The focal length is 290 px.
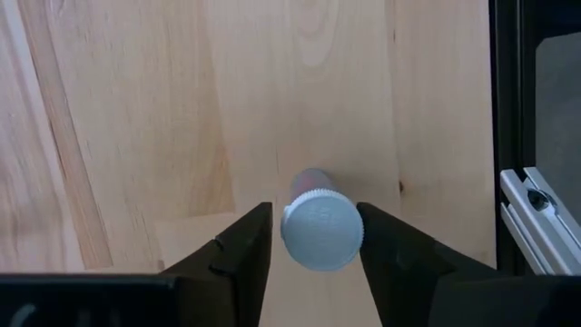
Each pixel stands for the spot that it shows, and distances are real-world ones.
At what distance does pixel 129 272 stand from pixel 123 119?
3.44 inches

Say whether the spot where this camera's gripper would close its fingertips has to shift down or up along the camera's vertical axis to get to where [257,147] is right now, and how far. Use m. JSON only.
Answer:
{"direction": "up", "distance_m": 0.029}

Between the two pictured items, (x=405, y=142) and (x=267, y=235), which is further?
(x=405, y=142)

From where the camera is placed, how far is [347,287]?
17.4 centimetres

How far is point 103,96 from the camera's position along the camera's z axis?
15.4 cm

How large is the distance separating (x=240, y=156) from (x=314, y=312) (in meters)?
0.104

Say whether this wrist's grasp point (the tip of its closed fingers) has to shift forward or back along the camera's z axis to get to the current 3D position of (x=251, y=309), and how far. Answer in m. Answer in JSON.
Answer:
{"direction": "back", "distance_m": 0.036}

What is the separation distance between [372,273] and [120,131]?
0.474 feet

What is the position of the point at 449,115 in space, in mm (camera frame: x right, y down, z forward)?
(86, -27, 160)

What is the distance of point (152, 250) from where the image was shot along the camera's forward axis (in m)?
0.167

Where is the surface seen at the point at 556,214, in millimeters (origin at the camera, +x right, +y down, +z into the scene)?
(145, 27, 159)

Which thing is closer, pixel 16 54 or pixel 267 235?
pixel 267 235

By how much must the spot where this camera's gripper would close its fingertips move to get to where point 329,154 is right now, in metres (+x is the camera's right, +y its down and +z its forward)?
(0.010, -0.025, 0.053)

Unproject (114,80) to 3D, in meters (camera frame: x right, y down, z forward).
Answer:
(-0.093, -0.045, 0.153)

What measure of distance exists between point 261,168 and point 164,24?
89 millimetres

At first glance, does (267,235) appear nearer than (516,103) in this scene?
Yes

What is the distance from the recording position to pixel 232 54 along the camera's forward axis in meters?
0.153

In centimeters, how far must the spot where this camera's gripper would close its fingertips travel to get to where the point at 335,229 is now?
1.2

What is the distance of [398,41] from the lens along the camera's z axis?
0.154m

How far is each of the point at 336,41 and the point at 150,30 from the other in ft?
0.316

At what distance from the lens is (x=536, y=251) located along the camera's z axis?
16.4cm

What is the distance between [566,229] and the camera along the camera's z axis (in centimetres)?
15.5

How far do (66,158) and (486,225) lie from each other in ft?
0.787

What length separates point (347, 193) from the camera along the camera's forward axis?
0.166 meters

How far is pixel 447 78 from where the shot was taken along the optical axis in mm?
157
